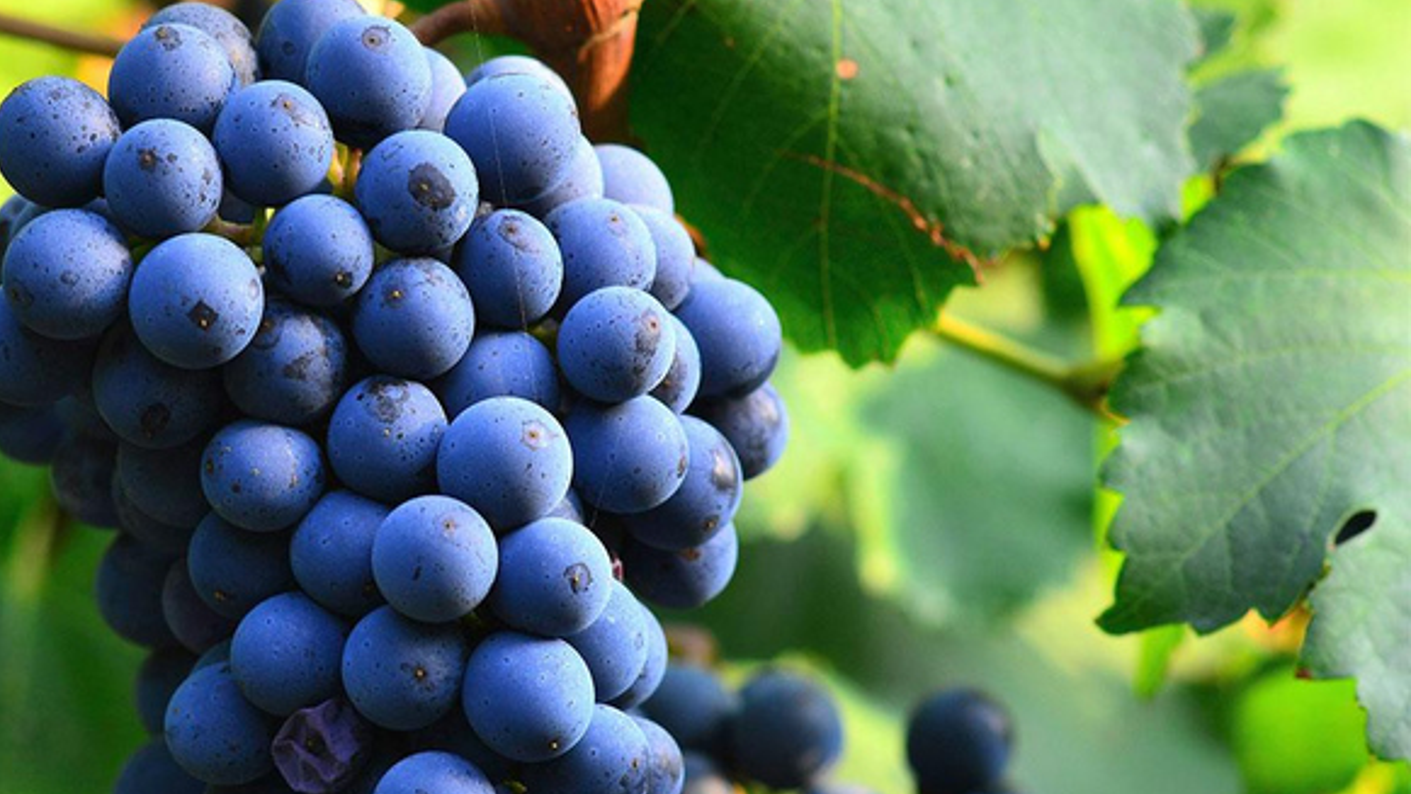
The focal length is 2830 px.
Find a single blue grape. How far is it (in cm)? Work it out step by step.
Location: (516, 134)
Opposite edges: (484, 78), (547, 190)
Size in the image = sqrt((547 - 484)**2 + (190 - 78)**2) = 129 px
True size ~ 1.4 cm
Distance from the camera = focal length * true size / size in the image = 2830 * 1.4 / 129 = 30.7 cm
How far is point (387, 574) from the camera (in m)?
0.29
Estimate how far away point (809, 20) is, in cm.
36.9
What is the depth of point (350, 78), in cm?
30.3
